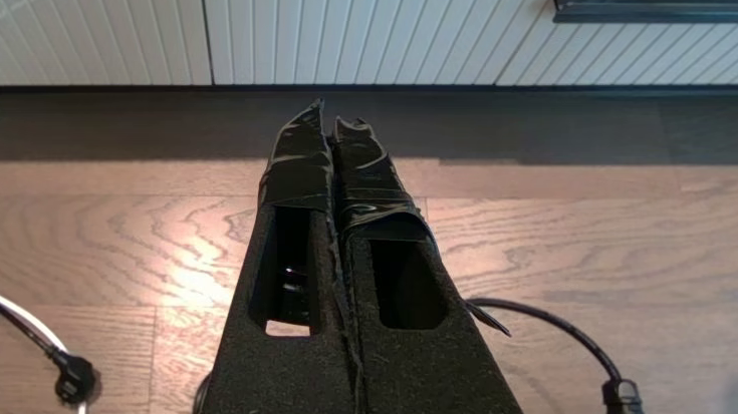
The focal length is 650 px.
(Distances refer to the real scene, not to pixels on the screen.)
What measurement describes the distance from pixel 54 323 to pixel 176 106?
30.0 centimetres

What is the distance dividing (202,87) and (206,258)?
22.3cm

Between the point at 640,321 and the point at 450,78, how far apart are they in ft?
1.155

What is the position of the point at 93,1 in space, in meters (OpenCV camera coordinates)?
(-0.236, -0.178, 0.536)

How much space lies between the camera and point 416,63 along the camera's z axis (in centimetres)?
68.5

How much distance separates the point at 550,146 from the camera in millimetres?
871

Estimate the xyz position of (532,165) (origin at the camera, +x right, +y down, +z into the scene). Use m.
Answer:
(0.197, -0.052, 0.859)

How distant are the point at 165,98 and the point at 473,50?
38.9 cm

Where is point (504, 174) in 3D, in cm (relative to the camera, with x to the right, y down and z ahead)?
(16.2, -4.1, 84.9)

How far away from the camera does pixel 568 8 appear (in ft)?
1.947

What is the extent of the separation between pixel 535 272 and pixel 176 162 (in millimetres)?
445

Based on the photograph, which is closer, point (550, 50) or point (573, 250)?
point (550, 50)

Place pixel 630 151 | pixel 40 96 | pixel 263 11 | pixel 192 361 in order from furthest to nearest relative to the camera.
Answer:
pixel 630 151 > pixel 40 96 > pixel 192 361 > pixel 263 11

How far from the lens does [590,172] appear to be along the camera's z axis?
0.866 m

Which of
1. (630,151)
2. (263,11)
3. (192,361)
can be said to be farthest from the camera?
(630,151)

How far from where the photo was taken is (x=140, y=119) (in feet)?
2.637

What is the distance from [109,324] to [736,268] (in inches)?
28.53

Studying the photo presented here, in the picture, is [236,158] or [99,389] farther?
[236,158]

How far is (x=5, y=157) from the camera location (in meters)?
0.765

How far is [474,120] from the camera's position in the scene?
2.850 feet

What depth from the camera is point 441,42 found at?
0.655m

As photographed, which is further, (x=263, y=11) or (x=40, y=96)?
(x=40, y=96)

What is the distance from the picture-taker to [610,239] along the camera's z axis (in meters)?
0.840
